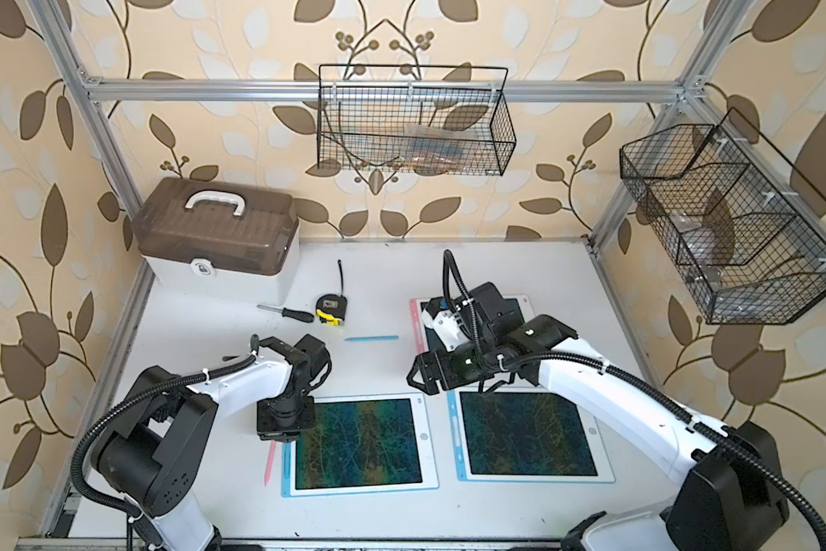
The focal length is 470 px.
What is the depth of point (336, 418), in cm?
92.4
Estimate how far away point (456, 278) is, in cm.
65.0
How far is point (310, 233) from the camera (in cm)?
126.1
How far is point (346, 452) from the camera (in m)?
0.886
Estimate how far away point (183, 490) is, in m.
0.495
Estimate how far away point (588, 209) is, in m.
1.189
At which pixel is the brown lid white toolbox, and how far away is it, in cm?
(238, 242), 94.5 cm
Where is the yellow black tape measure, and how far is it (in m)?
(331, 310), 1.067 m
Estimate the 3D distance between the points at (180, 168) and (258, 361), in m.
0.669
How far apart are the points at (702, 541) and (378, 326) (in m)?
0.697
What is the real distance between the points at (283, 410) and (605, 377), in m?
0.466
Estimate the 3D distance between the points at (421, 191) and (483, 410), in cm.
53.1
